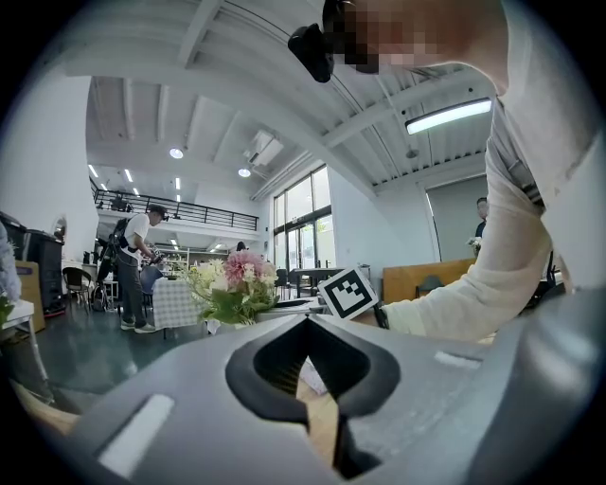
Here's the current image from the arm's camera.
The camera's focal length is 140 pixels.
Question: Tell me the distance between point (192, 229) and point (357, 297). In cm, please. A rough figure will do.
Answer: ~678 cm.

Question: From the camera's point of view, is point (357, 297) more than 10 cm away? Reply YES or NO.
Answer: YES.

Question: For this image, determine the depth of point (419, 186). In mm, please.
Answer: ~2524 mm.

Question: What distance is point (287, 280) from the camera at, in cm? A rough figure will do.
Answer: ~349 cm.

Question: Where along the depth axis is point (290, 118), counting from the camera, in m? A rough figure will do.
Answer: ~1.35 m.

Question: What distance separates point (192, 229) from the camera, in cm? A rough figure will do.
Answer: ~503 cm.

